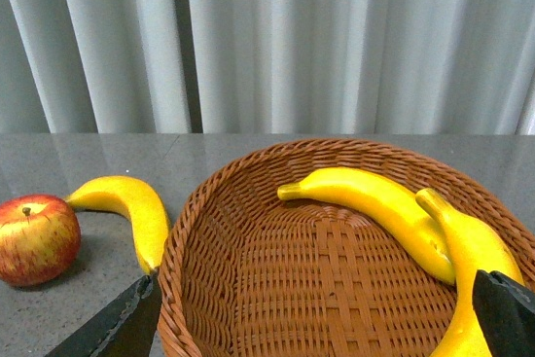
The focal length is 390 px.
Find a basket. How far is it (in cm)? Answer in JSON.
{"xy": [300, 316], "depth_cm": 27.9}
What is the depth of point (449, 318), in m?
0.276
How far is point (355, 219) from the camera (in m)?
0.381
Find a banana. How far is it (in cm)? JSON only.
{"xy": [127, 196], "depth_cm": 39.0}
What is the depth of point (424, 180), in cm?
37.4
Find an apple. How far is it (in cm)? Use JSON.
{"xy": [30, 234], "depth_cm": 30.2}
